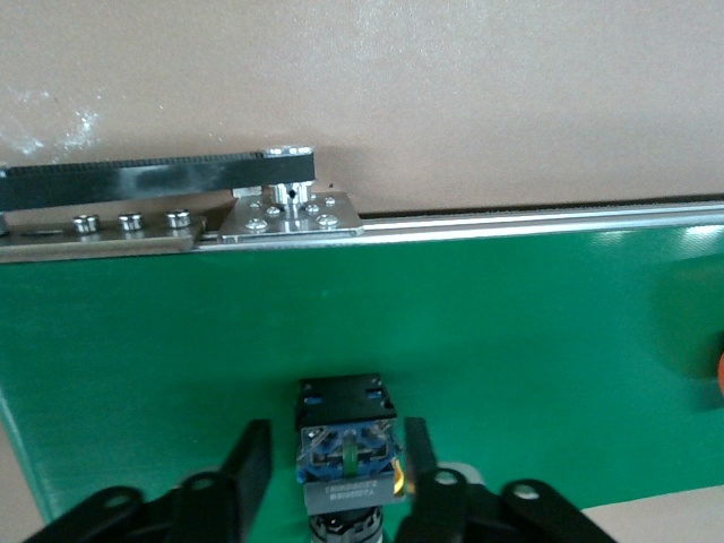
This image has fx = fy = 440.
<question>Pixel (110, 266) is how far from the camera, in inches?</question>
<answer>5.5 inches</answer>
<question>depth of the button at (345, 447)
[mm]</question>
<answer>146 millimeters</answer>
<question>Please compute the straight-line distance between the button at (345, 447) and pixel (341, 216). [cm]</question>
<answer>8.2 centimeters</answer>
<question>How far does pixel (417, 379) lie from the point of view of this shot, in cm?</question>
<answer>17.4 centimeters</answer>
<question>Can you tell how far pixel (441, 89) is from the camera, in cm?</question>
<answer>19.9 centimeters</answer>
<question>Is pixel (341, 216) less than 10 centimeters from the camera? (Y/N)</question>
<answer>N</answer>
